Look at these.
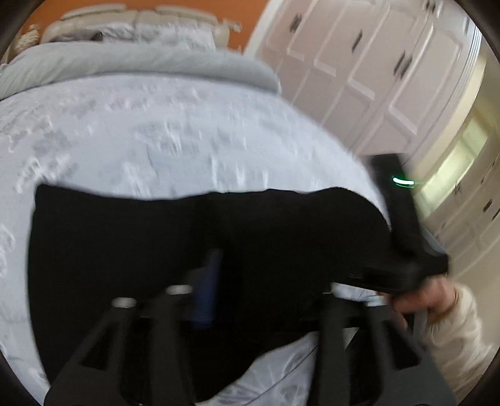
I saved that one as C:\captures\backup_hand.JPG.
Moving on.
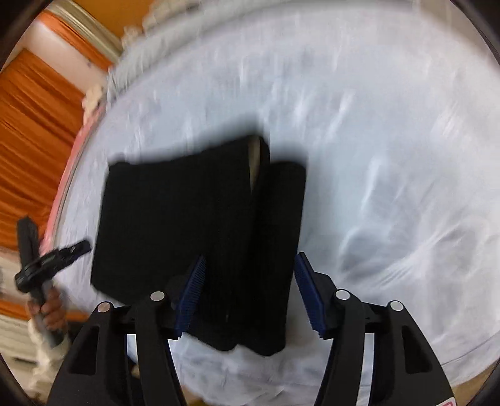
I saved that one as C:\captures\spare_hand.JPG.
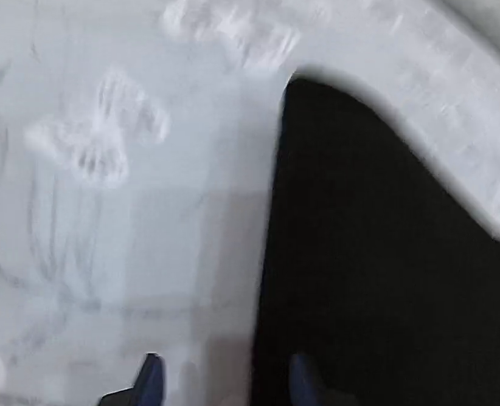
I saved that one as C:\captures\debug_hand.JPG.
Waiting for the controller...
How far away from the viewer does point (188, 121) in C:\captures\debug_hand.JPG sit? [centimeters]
21.0
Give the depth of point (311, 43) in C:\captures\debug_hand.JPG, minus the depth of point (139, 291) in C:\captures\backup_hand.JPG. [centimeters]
18.6
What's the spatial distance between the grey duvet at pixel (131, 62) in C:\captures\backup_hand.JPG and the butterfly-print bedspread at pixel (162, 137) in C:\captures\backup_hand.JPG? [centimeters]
61.6
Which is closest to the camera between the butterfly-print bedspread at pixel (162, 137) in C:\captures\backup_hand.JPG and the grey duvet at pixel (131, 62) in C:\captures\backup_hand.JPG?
butterfly-print bedspread
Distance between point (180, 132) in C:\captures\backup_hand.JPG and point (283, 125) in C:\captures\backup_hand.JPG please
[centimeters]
40.9
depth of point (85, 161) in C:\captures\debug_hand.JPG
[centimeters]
17.1
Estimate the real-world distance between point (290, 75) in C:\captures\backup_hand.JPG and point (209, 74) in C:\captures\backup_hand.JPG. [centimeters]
126.9
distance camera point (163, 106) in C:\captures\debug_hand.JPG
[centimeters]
20.8
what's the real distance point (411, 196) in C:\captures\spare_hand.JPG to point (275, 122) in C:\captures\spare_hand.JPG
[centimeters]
17.2
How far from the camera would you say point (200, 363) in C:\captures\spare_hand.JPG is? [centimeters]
14.7
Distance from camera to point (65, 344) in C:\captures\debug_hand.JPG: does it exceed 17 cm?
no
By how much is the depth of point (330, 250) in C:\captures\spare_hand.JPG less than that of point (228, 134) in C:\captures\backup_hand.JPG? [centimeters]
30.2
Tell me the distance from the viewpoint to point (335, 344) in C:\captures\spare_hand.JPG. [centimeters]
5.1
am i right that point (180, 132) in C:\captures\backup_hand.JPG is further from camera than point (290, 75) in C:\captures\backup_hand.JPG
no
